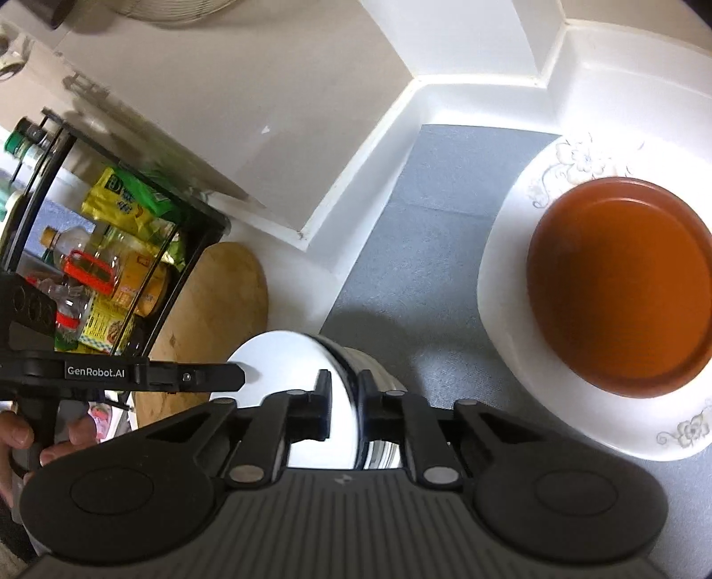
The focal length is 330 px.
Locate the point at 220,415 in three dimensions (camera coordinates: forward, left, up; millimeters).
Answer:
(79, 33, -31)

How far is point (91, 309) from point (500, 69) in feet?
2.169

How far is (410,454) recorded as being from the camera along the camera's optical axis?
0.065m

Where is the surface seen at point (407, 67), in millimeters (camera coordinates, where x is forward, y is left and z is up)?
(295, -68, 251)

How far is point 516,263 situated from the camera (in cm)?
19.7

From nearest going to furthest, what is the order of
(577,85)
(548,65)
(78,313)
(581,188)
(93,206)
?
(581,188) → (548,65) → (577,85) → (93,206) → (78,313)

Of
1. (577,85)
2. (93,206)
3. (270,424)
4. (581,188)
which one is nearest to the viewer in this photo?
(270,424)

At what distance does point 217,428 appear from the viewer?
2.85 inches

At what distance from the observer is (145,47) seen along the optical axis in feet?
0.486

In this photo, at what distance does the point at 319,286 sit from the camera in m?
0.344

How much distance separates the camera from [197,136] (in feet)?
0.684

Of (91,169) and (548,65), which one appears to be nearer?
(548,65)

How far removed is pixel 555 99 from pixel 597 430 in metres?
0.282

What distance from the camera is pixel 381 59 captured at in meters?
0.272

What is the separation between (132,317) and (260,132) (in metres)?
0.434

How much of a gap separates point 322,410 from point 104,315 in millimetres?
546

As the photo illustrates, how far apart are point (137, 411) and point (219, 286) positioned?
0.301m

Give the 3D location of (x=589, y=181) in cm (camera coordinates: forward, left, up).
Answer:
(18.1, -17.6, 8.3)

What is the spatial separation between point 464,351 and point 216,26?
12.00 inches

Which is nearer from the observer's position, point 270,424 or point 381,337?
point 270,424

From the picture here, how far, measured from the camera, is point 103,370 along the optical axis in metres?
0.141

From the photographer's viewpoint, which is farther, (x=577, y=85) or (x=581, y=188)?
(x=577, y=85)

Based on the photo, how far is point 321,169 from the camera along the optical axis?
292 millimetres
